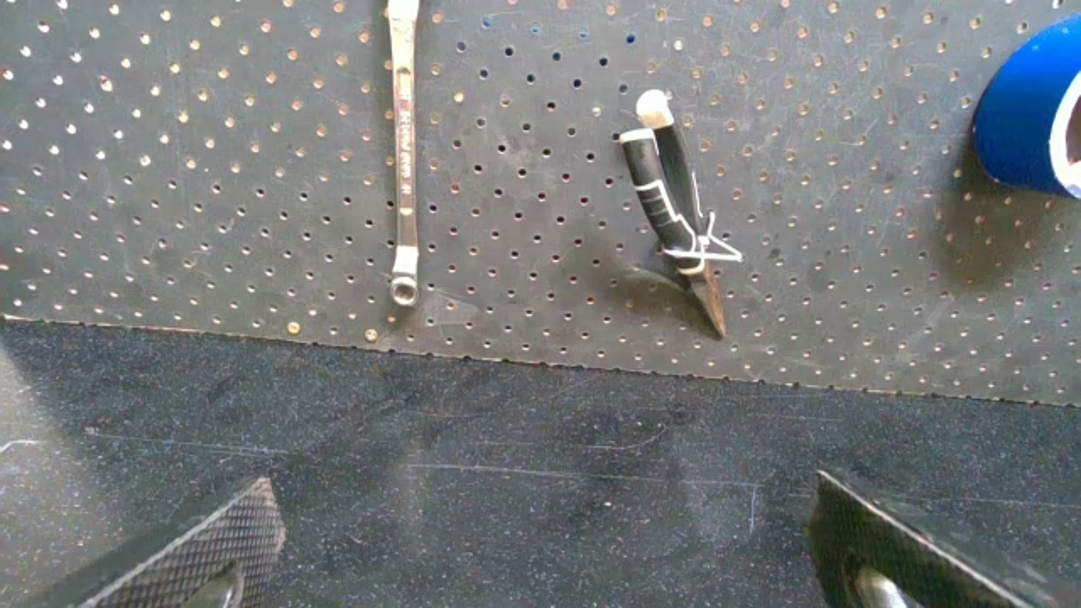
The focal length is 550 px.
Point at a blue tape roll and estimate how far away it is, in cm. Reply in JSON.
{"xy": [1031, 110], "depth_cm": 28.1}
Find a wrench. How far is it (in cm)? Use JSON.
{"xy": [402, 152], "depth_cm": 30.9}
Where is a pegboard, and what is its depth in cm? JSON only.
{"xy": [201, 201], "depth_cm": 33.0}
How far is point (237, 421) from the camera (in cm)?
30.7
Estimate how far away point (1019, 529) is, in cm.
29.5
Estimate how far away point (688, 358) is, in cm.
37.8
